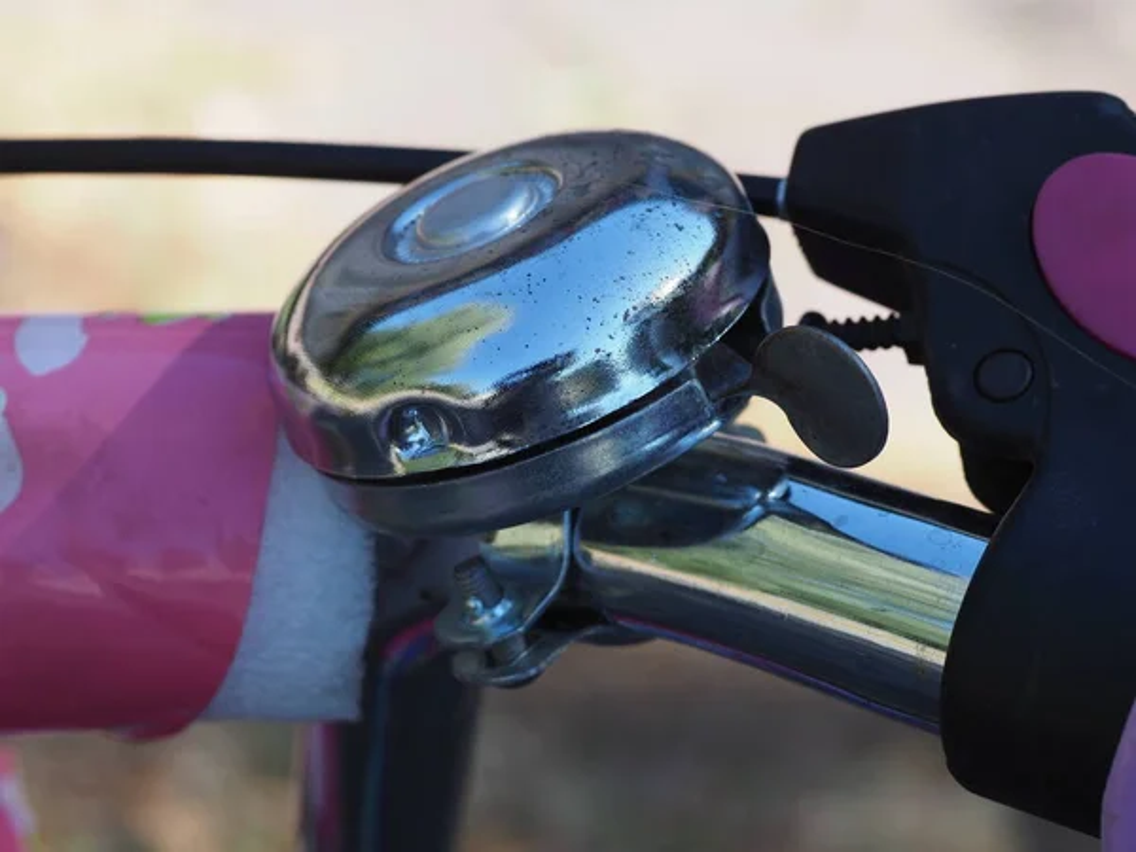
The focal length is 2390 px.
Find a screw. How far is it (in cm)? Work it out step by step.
Position in the image: (487, 606)
Edges: (466, 561), (512, 661)
Span in pixels = √((512 - 466)² + (661 - 561)²) = 110 px
Physical span ≈ 1.2 cm
Depth = focal length · physical span / span in pixels = 2390 · 1.2 / 110 = 26.1 cm
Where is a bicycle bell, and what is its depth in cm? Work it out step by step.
Position in the image: (523, 330)
Edges: (288, 436), (758, 224)
Span in pixels = √((758 - 288)² + (436 - 224)²) = 516 px
Physical span ≈ 5.3 cm
Depth = focal length · physical span / span in pixels = 2390 · 5.3 / 516 = 24.5 cm
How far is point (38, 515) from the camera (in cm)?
27.9
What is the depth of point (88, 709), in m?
0.28
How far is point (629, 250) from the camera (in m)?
0.24
